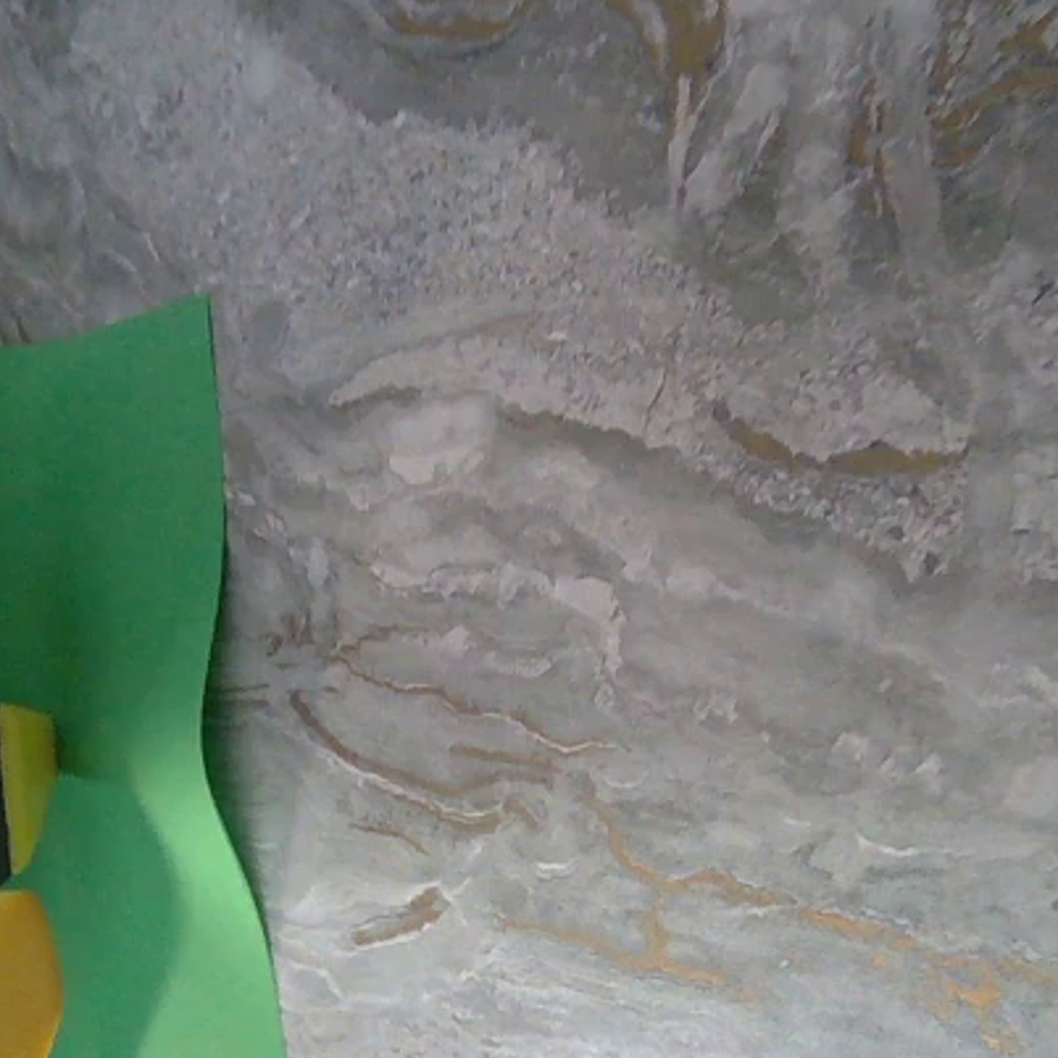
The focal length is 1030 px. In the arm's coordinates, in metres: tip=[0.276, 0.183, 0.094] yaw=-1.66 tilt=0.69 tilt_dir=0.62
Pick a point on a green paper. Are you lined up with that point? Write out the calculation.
Green paper: at (30, 496)
Where the gripper would land, going straight down: (800, 794)
Gap right in the image ≈ -0.186 m
Gap up in the image ≈ 0.061 m
Image right, in the arm's axes = (cos(yaw), sin(yaw)) = (cos(-1.66), sin(-1.66)) = (-0.089, -0.996)
Image up, in the arm's axes = (-sin(yaw), cos(yaw)) = (0.996, -0.089)
Move = gap right · image right + gap up · image up = -0.186 · (-0.089, -0.996) + 0.061 · (0.996, -0.089) = (0.077, 0.180) m
New position = tip + move = (0.276, 0.183) + (0.077, 0.180) = (0.353, 0.363) m
Length of the move = √(0.077² + 0.180²) = 0.196 m
Lined up (within 0.02 m)? 0.196 ≥ 0.02, so no
